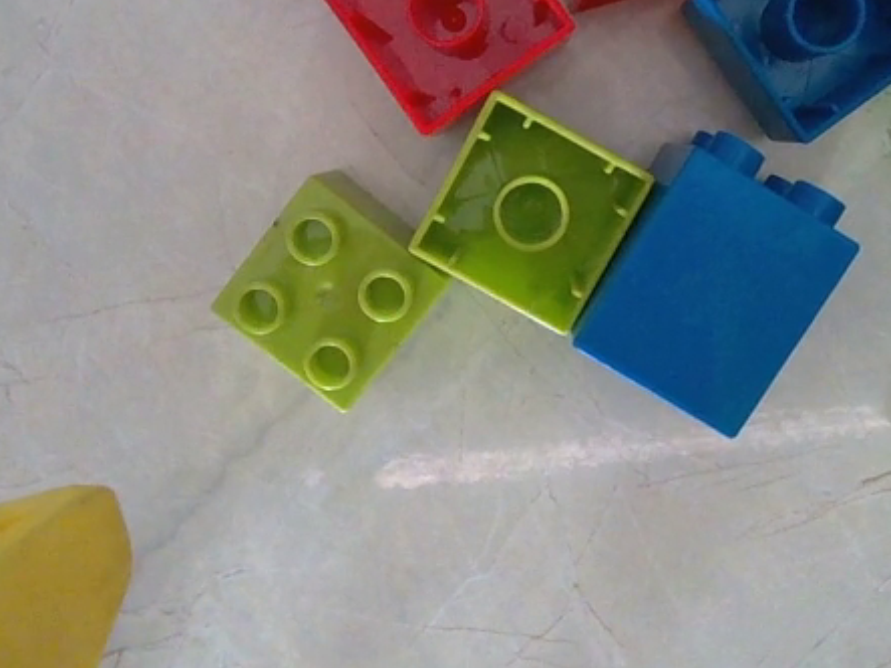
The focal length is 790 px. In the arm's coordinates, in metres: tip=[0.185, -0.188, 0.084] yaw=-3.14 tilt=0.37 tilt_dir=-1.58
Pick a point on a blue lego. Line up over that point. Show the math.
Blue lego: pixel (723, 274)
Going straight down, the gripper lands at: (516, 370)
Gap right in the picture ~ 0.033 m
Gap up in the picture ~ 0.024 m
Picture right, in the arm's axes = (cos(yaw), sin(yaw)) = (cos(-3.14), sin(-3.14)) = (-1.000, -0.002)
Picture up, in the arm's axes = (-sin(yaw), cos(yaw)) = (0.002, -1.000)
Move = gap right * picture right + gap up * picture up = 0.033 * (-1.000, -0.002) + 0.024 * (0.002, -1.000) = (-0.033, -0.024) m
Goal = tip + move = (0.185, -0.188) + (-0.033, -0.024) = (0.152, -0.212) m
Distance to move = sqrt((-0.033)**2 + (-0.024)**2) = 0.041 m
Lined up before moving (within 0.02 m)? 0.041 >= 0.02, so no
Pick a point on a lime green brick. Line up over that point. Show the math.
Lime green brick: pixel (536, 206)
Going straight down, the gripper lands at: (516, 370)
Gap right in the picture ~ 0.004 m
Gap up in the picture ~ 0.034 m
Picture right, in the arm's axes = (cos(yaw), sin(yaw)) = (cos(-3.14), sin(-3.14)) = (-1.000, -0.002)
Picture up, in the arm's axes = (-sin(yaw), cos(yaw)) = (0.002, -1.000)
Move = gap right * picture right + gap up * picture up = 0.004 * (-1.000, -0.002) + 0.034 * (0.002, -1.000) = (-0.004, -0.034) m
Goal = tip + move = (0.185, -0.188) + (-0.004, -0.034) = (0.181, -0.222) m
Distance to move = sqrt((-0.004)**2 + (-0.034)**2) = 0.034 m
Lined up before moving (within 0.02 m)? 0.034 >= 0.02, so no
